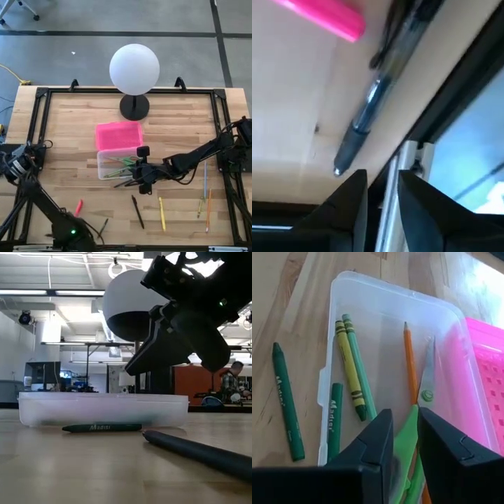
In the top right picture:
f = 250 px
in-hand camera vertical offset from the gripper's centerline to the pen at x=361, y=125 = Up 0.019 meters.
the pen at x=361, y=125 lateral side relative to the gripper = Left.
the pen at x=361, y=125 forward offset from the jaw tips along the tool axis = 0.025 meters.
